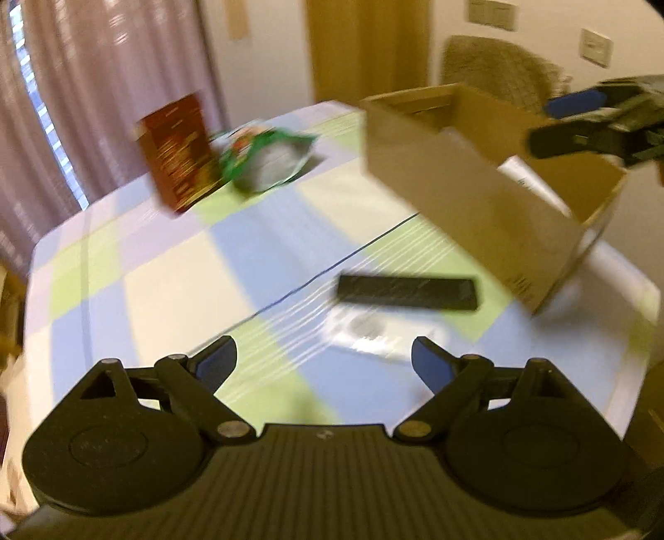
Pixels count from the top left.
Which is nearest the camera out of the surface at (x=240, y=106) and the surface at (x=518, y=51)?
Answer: surface at (x=518, y=51)
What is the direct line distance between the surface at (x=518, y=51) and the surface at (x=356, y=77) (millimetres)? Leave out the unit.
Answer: 463
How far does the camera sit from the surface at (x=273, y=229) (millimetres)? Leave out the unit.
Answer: 388
